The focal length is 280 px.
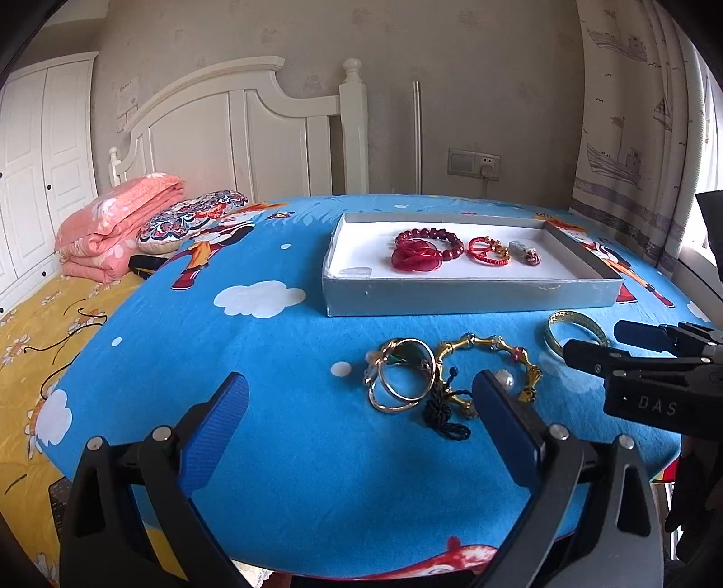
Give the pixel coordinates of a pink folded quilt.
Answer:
[118,226]

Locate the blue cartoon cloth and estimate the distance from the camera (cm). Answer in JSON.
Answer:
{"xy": [271, 362], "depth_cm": 17.2}

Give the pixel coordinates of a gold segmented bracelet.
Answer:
(492, 362)

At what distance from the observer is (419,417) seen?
0.440 feet

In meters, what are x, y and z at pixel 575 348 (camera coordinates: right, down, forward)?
(0.136, 0.032, 0.136)

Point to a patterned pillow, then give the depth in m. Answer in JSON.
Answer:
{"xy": [194, 219], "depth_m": 0.608}

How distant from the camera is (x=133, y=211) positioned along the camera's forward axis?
2.456 feet

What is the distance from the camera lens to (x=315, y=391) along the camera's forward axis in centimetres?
15.2

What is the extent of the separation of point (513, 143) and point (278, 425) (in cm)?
97.1

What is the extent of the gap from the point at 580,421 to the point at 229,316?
0.870ft

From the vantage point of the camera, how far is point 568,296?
19.4 cm

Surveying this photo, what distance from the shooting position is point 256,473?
10.7 centimetres

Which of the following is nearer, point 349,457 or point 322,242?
point 349,457

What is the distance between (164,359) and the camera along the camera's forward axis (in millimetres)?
170

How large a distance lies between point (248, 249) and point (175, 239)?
42.5cm

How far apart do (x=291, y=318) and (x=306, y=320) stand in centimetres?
1.3

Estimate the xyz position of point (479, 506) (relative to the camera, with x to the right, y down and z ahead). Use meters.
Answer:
(0.052, 0.091, 0.088)

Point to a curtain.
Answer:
(632, 135)

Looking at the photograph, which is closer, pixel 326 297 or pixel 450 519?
pixel 450 519

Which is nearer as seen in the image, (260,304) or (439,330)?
(439,330)

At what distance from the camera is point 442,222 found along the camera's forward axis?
13.28 inches

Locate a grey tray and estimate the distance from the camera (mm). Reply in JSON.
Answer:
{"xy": [469, 296], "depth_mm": 196}

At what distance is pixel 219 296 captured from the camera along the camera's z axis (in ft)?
0.799
